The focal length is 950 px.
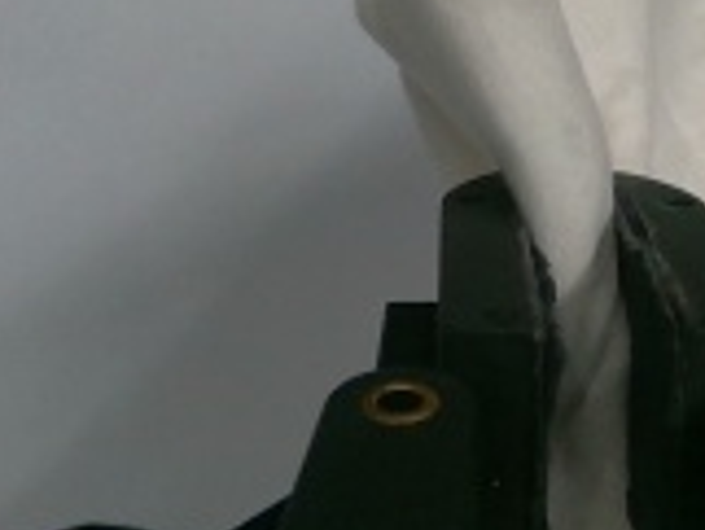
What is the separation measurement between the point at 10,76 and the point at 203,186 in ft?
0.181

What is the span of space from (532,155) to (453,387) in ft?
0.100

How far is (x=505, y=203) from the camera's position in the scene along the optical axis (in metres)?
0.095

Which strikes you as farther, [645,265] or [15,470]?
[15,470]

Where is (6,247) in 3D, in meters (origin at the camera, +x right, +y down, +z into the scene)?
(-0.072, -0.004, 0.212)

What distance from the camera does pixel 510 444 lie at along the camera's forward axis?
7.6 cm

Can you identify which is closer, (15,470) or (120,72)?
(15,470)

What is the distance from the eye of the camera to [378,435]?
0.068m

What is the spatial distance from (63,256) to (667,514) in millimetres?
162

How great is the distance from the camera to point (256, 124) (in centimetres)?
23.3

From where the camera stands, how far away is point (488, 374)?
0.249 ft

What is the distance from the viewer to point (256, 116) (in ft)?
0.768

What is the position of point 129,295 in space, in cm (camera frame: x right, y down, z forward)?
(-4.6, 0.6, 20.8)

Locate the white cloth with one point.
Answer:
[518,81]

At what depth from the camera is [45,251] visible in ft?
0.695

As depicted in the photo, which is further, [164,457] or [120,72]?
[120,72]

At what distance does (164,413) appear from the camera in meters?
0.196
